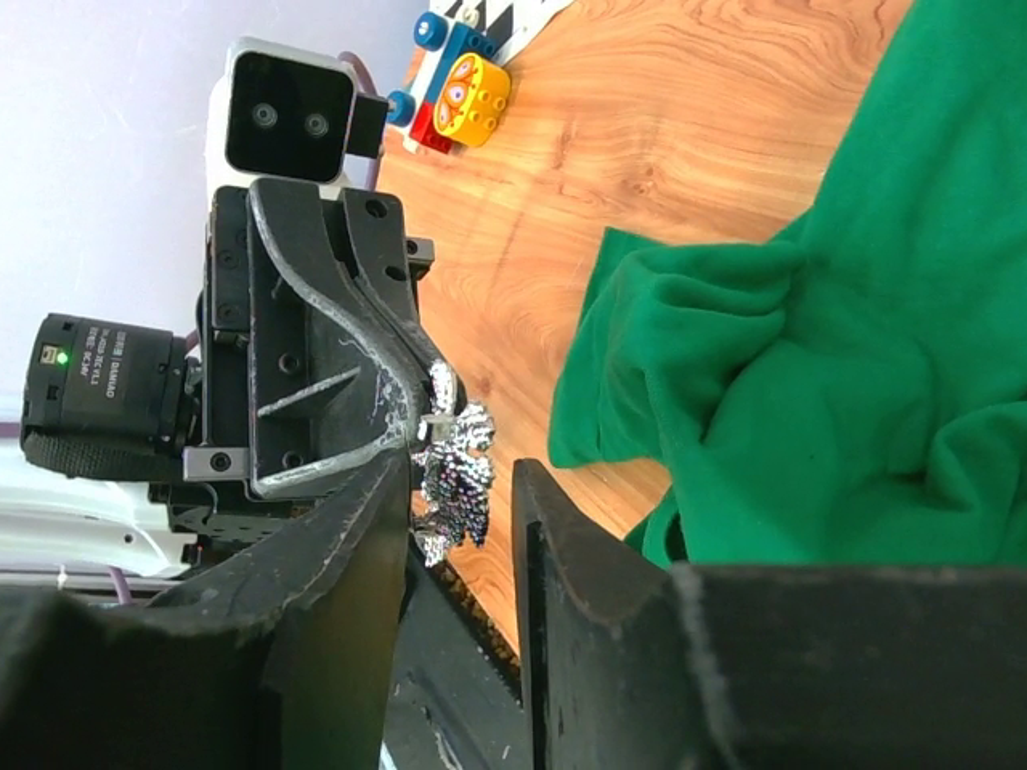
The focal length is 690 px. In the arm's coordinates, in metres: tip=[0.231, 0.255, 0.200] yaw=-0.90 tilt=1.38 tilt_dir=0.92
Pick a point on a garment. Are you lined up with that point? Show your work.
Garment: at (886, 377)
Spot straight below the gripper: (688, 508)
Offset right in the image: about 0.031 m
Offset up in the image: about 0.048 m
Image right, in the arm's axes = (cos(yaw), sin(yaw)) = (cos(-0.90), sin(-0.90)) = (0.622, -0.783)
Image up, in the arm's axes = (-sin(yaw), cos(yaw)) = (0.783, 0.622)
Move = offset right * image right + offset up * image up = 0.031 * (0.622, -0.783) + 0.048 * (0.783, 0.622) = (0.057, 0.006) m
New position = tip + move = (0.231, 0.255) + (0.057, 0.006) = (0.288, 0.261) m
Length of the move = sqrt(0.057^2 + 0.006^2) = 0.057 m
Lined up (within 0.02 m)? 0.057 >= 0.02, so no
